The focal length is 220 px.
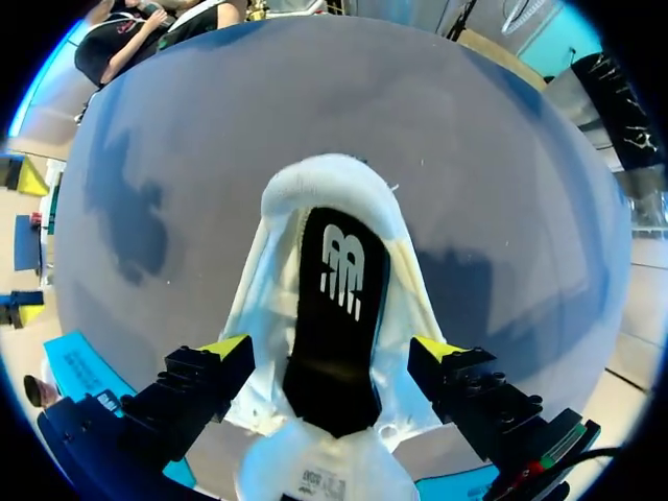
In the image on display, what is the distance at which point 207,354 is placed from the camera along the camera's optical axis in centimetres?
7.0

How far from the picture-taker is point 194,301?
0.192 m

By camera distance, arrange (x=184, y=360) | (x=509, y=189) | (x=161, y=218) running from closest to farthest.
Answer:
(x=184, y=360), (x=509, y=189), (x=161, y=218)

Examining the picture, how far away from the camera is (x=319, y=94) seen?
17.5 centimetres

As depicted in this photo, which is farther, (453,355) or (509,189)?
(509,189)

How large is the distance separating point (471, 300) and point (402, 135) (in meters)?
0.165

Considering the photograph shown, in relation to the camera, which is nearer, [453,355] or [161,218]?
[453,355]

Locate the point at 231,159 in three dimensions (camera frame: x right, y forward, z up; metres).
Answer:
(-0.098, 0.183, 0.093)

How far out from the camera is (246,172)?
0.183 meters

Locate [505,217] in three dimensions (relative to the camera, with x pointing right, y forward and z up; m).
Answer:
(0.173, 0.168, 0.038)

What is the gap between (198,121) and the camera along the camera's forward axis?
0.605ft

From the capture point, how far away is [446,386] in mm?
62

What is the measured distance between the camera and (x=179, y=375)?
0.181ft

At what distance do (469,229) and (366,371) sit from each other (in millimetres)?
149

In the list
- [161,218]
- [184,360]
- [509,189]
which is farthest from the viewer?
[161,218]

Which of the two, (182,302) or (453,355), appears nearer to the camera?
(453,355)

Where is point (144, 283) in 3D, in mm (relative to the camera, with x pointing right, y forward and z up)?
(-231, 197, -34)

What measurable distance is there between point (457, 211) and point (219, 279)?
227mm

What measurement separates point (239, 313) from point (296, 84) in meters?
0.220

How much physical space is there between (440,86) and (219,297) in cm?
32.1

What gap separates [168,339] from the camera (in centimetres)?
19.7

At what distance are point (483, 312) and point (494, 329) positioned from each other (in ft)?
0.090

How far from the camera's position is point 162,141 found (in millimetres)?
189
